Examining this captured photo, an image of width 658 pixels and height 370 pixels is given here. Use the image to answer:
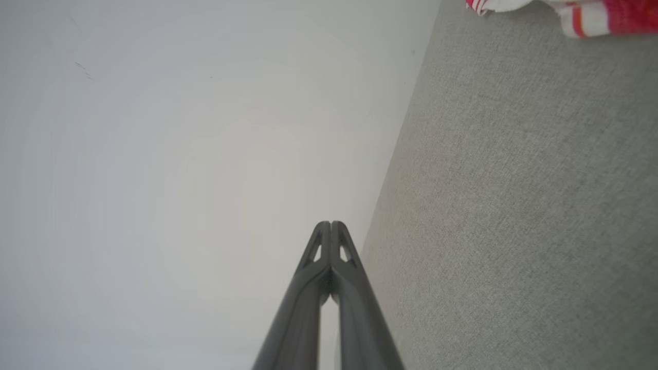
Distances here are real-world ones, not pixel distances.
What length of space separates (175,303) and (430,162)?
0.973 metres

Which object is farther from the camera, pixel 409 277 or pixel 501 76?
pixel 409 277

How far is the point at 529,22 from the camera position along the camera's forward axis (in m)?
0.162

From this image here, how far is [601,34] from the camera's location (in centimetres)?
11.7

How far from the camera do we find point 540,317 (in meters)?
0.136

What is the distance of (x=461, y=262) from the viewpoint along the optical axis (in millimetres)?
201

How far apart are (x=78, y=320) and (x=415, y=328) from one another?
1.213 m

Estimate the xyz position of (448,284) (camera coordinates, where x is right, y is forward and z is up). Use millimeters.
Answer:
(101, 212, -83)

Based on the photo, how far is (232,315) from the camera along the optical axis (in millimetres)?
904

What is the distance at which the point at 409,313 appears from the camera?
0.873ft

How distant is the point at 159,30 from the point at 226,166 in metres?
0.309

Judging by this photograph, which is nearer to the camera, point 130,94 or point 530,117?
point 530,117

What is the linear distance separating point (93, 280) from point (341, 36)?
1.026m

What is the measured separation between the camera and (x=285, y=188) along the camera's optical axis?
0.675 meters

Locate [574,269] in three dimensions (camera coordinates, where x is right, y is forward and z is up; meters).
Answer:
(0.122, 0.121, -0.041)

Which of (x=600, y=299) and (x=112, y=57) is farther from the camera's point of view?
(x=112, y=57)

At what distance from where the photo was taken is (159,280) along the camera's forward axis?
2.658ft

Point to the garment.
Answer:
(611, 13)
